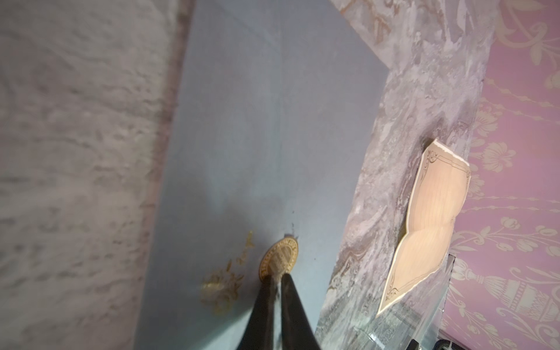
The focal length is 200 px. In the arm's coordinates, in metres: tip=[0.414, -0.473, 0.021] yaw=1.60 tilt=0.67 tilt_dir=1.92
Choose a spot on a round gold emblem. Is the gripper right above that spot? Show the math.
Round gold emblem: at (278, 260)
Where the gripper would land: (272, 277)
Offset right in the image ≈ 0.003 m
Offset up in the image ≈ 0.008 m
Image right, in the arm's axes = (cos(yaw), sin(yaw)) = (cos(1.60), sin(1.60)) = (-0.029, 1.000)
Image up, in the arm's axes = (-sin(yaw), cos(yaw)) = (-1.000, -0.029)
Move = offset right · image right + offset up · image up = 0.003 · (-0.029, 1.000) + 0.008 · (-1.000, -0.029) = (-0.008, 0.003) m
Target = tip + move = (0.414, -0.473) + (-0.008, 0.003) = (0.406, -0.470) m
Length of the move = √((-0.008)² + 0.003²) = 0.009 m
Lined up (within 0.02 m)? 0.009 < 0.02, so yes
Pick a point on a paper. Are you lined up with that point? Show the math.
Paper: at (438, 196)
Where the gripper would land: (272, 277)
Offset right in the image ≈ 0.248 m
Offset up in the image ≈ -0.019 m (measured in the arm's xy plane; from this camera angle, the point appears above the landing spot)
Image right, in the arm's axes = (cos(yaw), sin(yaw)) = (cos(1.60), sin(1.60)) = (-0.029, 1.000)
Image up, in the arm's axes = (-sin(yaw), cos(yaw)) = (-1.000, -0.029)
Move = offset right · image right + offset up · image up = 0.248 · (-0.029, 1.000) + (-0.019) · (-1.000, -0.029) = (0.012, 0.249) m
Target = tip + move = (0.414, -0.473) + (0.012, 0.249) = (0.426, -0.224) m
Length of the move = √(0.012² + 0.249²) = 0.249 m
Lined up (within 0.02 m)? 0.249 ≥ 0.02, so no
